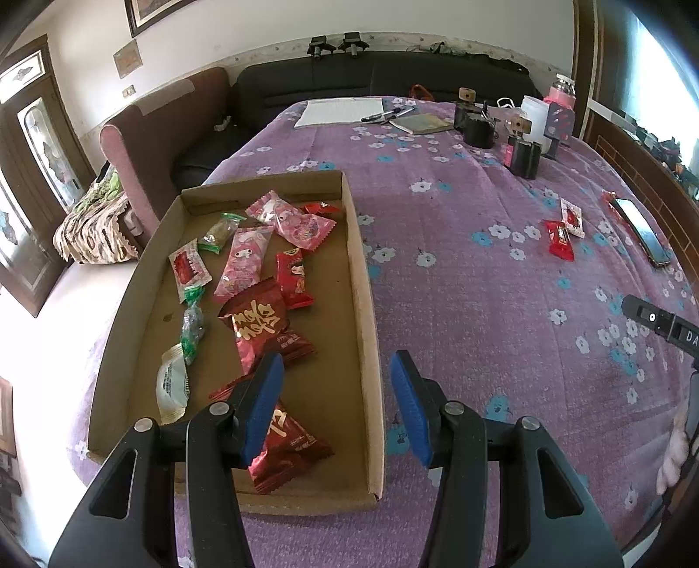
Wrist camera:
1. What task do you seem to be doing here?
You seem to be sorting wrapped snacks and sweets between the table and a cardboard box.
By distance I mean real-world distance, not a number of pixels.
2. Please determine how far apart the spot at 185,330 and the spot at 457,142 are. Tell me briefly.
It comes to 483 millimeters.
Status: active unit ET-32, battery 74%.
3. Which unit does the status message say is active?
Unit ET-32
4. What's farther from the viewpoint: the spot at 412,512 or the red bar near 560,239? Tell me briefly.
The red bar near 560,239 is the farther one.
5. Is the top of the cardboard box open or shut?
The top of the cardboard box is open.
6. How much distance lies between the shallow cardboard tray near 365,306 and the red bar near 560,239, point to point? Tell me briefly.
Around 236 millimeters.
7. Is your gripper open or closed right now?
Your gripper is open, with a gap between its fingers.
